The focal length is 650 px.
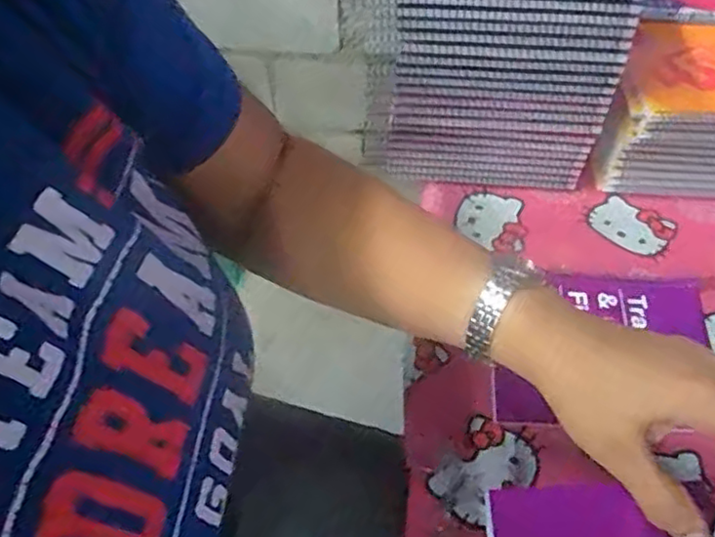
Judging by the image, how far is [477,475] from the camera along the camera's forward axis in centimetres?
50.3

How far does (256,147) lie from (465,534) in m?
0.31

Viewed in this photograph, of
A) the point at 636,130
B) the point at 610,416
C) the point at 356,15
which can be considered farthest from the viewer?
the point at 356,15

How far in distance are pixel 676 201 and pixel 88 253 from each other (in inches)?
23.60

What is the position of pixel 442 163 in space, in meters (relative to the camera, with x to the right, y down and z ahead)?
(0.089, -0.108, 0.657)

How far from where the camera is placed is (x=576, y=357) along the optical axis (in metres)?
0.31

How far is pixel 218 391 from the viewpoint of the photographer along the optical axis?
0.977 feet

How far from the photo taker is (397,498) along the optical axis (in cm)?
57.3

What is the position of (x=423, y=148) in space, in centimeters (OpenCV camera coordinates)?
(6.8, -12.0, 64.4)

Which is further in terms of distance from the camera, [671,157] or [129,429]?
[671,157]

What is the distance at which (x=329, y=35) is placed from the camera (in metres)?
1.39

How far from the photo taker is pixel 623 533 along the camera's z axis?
1.316ft

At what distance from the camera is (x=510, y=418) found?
0.53 meters

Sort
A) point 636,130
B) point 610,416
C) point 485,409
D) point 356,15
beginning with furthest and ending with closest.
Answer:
point 356,15 > point 636,130 > point 485,409 > point 610,416

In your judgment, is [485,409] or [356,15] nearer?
[485,409]

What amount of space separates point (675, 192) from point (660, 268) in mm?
100

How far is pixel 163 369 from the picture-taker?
0.27 metres

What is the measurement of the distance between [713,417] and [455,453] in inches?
10.18

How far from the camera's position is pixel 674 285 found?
1.965ft

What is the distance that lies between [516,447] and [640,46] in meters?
0.43

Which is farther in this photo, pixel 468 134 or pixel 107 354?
pixel 468 134

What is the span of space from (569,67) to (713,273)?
25.1cm

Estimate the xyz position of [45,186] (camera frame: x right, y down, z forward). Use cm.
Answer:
(-10.1, -2.7, 22.7)
